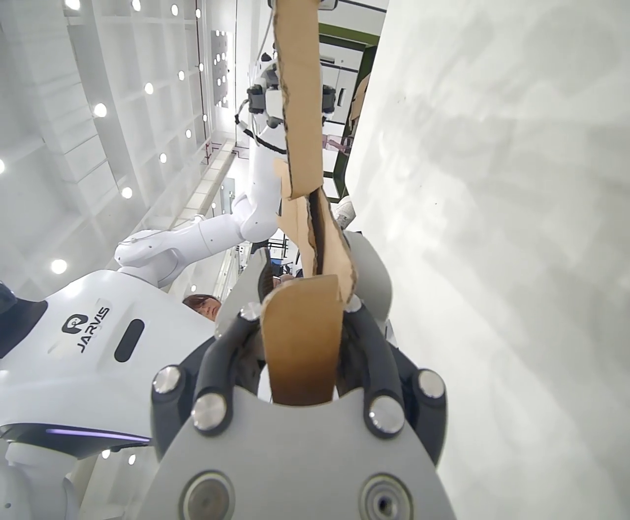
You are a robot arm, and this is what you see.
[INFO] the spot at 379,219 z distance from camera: 42.3cm
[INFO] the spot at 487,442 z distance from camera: 17.1cm
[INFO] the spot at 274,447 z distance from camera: 5.0cm
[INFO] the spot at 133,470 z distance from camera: 332.5cm
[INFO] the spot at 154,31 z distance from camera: 443.1cm
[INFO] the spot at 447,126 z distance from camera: 25.3cm
